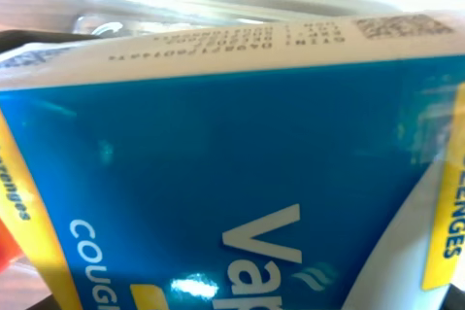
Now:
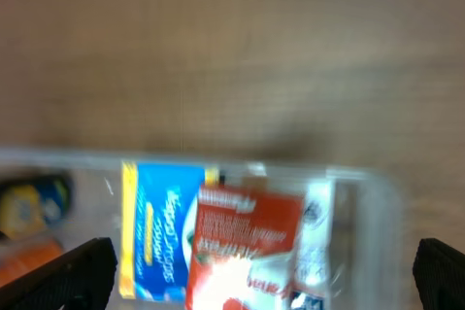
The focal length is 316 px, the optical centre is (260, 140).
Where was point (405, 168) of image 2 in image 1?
out of view
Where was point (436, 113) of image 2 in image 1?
out of view
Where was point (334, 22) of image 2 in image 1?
out of view
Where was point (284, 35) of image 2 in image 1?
out of view
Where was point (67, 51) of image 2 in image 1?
out of view
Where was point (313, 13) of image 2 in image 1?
out of view
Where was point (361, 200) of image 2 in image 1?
out of view
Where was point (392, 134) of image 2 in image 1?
out of view
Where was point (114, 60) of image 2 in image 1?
out of view
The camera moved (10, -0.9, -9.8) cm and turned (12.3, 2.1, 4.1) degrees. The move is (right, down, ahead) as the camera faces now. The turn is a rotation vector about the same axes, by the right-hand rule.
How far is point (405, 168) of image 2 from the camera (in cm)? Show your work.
In image 1: out of view, so can't triangulate
Depth ≈ 24.3 cm
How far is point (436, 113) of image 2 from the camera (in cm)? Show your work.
In image 1: out of view, so can't triangulate
Depth ≈ 23.7 cm
